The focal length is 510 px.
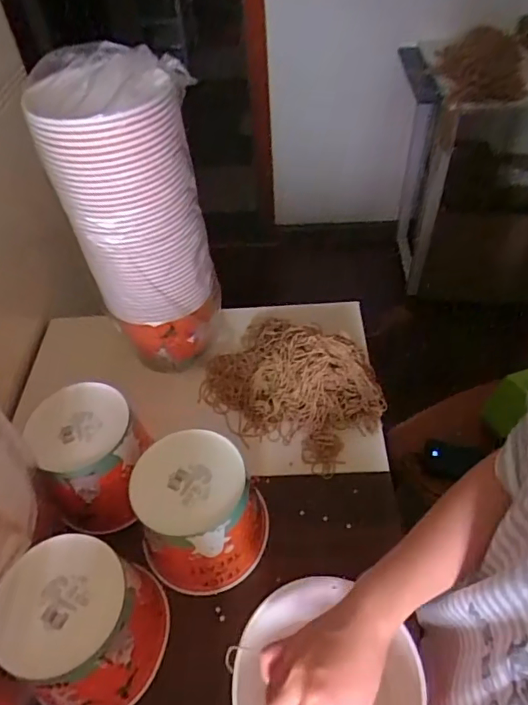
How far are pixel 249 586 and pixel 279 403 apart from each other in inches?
10.08

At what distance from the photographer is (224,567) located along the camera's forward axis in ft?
1.953

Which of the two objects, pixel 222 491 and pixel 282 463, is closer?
pixel 222 491

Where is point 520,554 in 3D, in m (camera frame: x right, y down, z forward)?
(0.181, 0.143, 0.361)

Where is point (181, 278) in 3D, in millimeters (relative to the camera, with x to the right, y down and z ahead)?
(-117, -105, 725)

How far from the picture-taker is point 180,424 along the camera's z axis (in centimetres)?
81.4

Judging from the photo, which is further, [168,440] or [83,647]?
[168,440]

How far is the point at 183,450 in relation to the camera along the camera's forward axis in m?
0.604

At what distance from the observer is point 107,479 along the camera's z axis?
2.035 feet

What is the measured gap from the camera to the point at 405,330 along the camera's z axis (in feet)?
3.521

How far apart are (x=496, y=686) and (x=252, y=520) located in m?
0.307

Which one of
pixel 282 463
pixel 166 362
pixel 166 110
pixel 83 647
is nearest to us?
pixel 83 647

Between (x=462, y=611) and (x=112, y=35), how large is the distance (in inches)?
28.24

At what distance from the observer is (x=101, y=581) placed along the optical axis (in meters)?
0.513

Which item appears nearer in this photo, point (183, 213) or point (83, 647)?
point (83, 647)

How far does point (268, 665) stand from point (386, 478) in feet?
1.138

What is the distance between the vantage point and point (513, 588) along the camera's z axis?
0.328 meters

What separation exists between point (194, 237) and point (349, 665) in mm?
538

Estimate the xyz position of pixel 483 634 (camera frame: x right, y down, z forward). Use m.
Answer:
(0.166, 0.213, 0.386)

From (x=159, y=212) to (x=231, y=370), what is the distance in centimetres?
28.0

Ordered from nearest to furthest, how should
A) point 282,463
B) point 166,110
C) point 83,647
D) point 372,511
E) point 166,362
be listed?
point 83,647, point 166,110, point 372,511, point 282,463, point 166,362

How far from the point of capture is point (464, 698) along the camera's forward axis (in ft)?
1.286

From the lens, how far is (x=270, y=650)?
0.428 m
